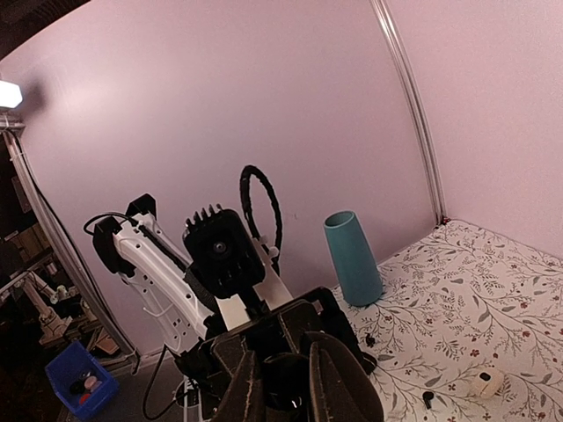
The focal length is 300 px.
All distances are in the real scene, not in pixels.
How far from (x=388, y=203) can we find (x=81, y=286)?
87.1cm

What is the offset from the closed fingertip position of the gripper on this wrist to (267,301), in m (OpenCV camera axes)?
(-0.012, 0.012, 0.109)

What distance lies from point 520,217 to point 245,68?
75.2cm

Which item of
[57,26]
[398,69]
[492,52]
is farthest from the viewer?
[398,69]

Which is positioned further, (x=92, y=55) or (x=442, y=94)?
(x=442, y=94)

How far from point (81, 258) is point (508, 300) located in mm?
983

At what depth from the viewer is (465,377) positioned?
0.373 metres

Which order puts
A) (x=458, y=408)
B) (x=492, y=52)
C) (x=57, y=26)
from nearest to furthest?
(x=458, y=408)
(x=492, y=52)
(x=57, y=26)

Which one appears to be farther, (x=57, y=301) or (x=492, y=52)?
(x=57, y=301)

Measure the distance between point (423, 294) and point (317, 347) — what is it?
0.616 meters

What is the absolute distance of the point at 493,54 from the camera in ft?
1.512

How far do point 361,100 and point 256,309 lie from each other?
0.690 metres

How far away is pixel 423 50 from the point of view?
648mm

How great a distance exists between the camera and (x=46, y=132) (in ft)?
1.822

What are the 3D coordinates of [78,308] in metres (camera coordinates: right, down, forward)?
(-0.898, 0.433, 1.061)

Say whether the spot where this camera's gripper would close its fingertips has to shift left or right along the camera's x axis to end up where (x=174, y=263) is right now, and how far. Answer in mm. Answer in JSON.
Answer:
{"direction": "left", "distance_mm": 136}

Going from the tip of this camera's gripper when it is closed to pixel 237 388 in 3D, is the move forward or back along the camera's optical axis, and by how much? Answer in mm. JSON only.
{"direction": "back", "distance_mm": 26}

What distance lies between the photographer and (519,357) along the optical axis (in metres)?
0.347

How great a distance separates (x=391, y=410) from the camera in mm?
385

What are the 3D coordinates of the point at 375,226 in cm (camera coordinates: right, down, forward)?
(26.4, 4.7, 83.0)

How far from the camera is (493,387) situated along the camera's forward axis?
1.043 ft

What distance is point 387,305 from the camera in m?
0.624

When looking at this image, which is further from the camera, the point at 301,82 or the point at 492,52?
the point at 301,82

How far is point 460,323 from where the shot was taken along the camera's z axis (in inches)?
18.96

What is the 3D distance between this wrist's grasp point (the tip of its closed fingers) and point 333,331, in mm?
103

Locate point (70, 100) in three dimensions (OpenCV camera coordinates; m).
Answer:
(-0.504, -0.260, 0.558)

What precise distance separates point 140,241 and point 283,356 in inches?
12.62
